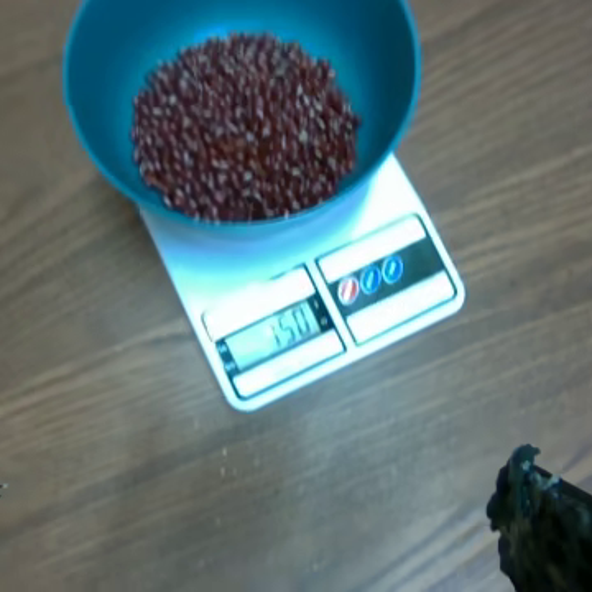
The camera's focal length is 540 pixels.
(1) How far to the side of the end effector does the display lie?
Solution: Right 0.9 in.
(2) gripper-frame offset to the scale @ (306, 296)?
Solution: Right 1.3 in, then down 2.5 in, then forward 8.2 in.
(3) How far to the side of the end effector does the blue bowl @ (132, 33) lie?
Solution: Left 2.5 in.
